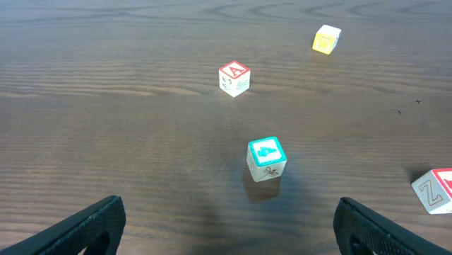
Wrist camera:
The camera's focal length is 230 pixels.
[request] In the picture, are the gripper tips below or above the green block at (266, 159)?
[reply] In the picture, the gripper tips are below the green block at (266, 159).
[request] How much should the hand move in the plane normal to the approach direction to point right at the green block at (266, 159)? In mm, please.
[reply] It's 36 millimetres to the right and 46 millimetres down.
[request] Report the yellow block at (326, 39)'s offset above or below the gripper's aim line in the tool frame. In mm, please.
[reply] Move the gripper 40 millimetres up.
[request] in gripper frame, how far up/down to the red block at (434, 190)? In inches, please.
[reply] In the gripper's frame, the vertical correction needed to align with the red block at (434, 190) is 2.5 inches down.
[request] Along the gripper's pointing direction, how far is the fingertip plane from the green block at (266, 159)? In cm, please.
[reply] Estimated 10.6 centimetres.
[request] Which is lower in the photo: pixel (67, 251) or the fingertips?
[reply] Pixel (67, 251) is lower in the photo.
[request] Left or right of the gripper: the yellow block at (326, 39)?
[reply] Right, as far as I can tell.
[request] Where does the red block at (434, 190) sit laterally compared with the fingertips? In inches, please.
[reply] Maybe 7.2 inches to the right.
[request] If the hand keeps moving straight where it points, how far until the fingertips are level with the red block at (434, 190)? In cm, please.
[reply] 8.4 centimetres ahead.
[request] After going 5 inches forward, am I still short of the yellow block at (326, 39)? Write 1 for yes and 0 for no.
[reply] 1
